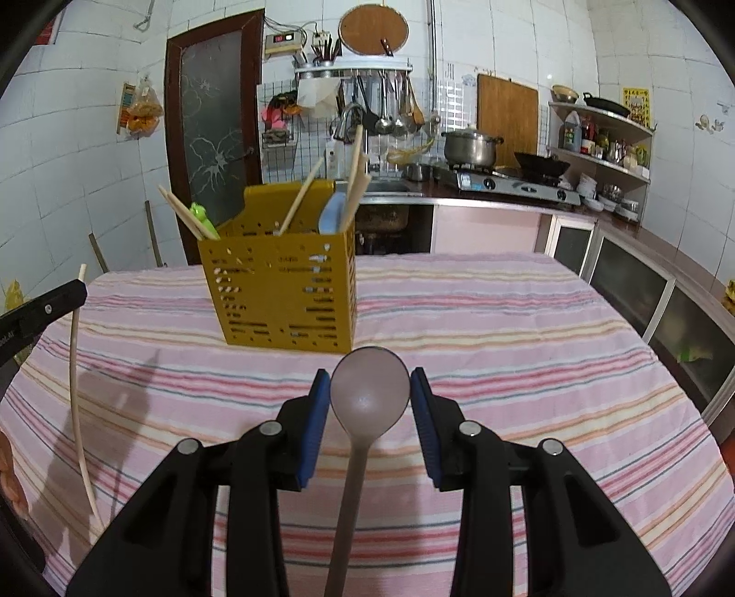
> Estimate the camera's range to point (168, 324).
32.4cm
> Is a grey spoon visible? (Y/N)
Y
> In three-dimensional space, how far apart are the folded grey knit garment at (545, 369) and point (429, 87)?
no folded grey knit garment visible
